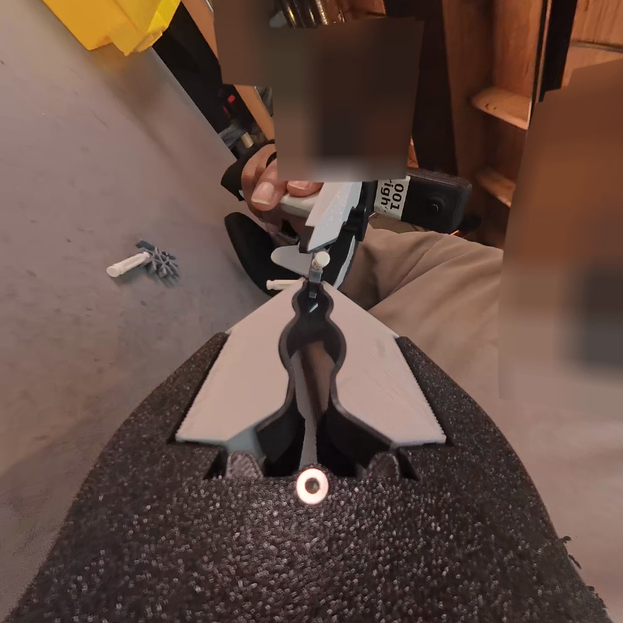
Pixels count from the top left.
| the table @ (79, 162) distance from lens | 178 mm. |
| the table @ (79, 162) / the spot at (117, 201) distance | 28 mm. |
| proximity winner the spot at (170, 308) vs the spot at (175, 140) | The spot at (170, 308). |
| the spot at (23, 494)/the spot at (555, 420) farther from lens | The spot at (555, 420). |
